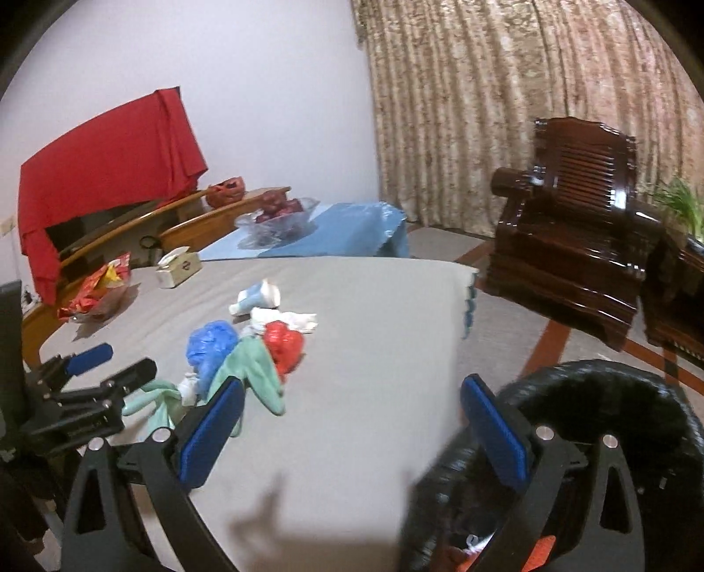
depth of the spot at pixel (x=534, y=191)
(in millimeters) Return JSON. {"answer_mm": 1269}
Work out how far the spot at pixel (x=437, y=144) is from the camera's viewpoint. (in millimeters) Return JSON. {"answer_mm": 1903}
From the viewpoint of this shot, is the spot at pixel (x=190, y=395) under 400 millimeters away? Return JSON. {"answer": true}
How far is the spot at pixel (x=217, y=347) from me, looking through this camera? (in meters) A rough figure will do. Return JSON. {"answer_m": 0.31}
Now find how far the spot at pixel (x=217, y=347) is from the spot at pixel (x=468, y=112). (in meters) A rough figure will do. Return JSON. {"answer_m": 2.23}
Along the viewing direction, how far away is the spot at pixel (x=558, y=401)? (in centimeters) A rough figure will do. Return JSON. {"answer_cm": 20}
